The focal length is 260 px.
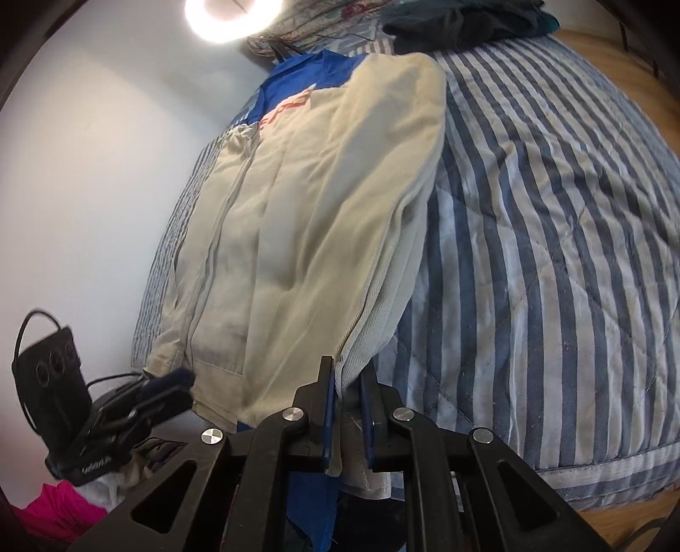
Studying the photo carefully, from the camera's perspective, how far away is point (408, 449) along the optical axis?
66 millimetres

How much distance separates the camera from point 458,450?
6.3cm

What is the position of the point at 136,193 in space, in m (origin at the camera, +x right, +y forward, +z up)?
(-0.577, 0.555, 0.287)

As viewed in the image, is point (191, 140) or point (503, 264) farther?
point (191, 140)

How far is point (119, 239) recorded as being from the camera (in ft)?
1.721

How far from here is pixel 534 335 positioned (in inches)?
4.93

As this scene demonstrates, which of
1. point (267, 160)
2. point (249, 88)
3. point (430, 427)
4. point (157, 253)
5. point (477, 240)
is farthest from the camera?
point (249, 88)

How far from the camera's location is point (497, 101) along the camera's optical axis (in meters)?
0.185

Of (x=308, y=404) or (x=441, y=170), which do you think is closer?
(x=308, y=404)

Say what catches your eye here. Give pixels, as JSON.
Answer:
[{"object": "bright round lamp", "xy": [233, 16]}]

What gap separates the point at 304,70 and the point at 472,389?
697mm

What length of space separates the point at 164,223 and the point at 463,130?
764 millimetres

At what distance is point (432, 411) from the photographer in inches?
5.72

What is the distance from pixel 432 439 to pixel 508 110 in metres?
0.291

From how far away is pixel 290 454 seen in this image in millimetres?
65

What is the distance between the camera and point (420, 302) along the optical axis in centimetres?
17.2

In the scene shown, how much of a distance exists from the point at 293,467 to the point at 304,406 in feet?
0.075

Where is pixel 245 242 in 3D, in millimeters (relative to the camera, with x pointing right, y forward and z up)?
(-101, 274, 57)
